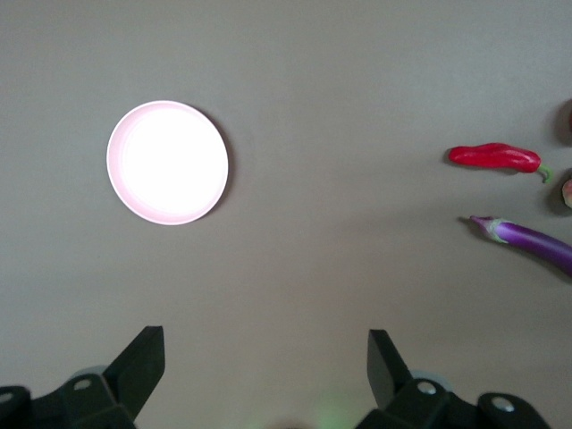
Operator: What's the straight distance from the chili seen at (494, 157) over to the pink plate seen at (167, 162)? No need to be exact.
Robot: 21 in
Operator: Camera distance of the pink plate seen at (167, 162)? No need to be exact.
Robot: 22 in
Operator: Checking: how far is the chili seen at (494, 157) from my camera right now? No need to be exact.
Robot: 21 in
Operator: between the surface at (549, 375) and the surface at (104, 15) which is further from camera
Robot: the surface at (549, 375)
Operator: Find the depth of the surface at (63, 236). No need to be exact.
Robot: 24 in
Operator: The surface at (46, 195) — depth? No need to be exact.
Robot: 23 in
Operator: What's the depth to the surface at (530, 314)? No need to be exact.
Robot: 24 in
